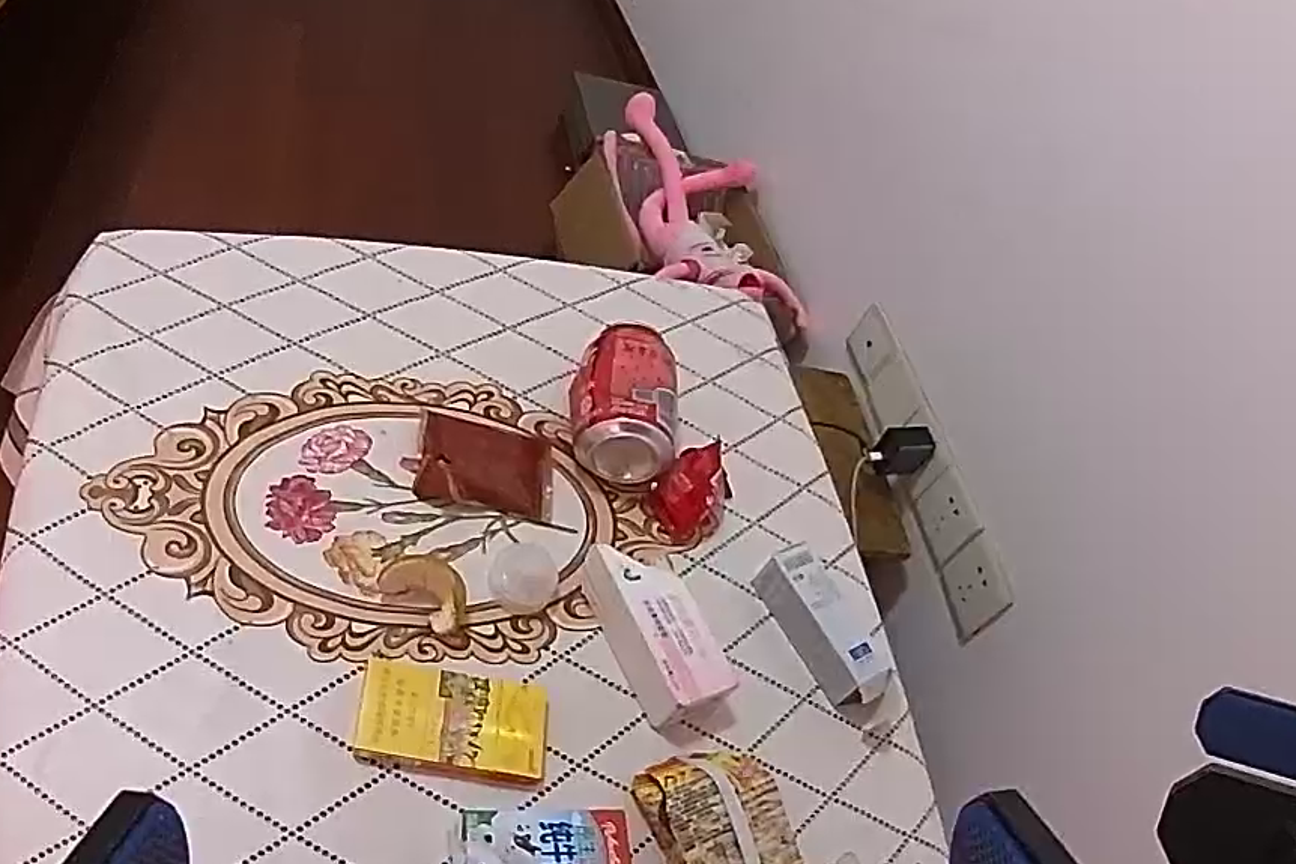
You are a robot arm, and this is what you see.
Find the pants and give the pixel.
no pants in this image
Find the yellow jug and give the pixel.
yellow jug not found
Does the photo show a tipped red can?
yes
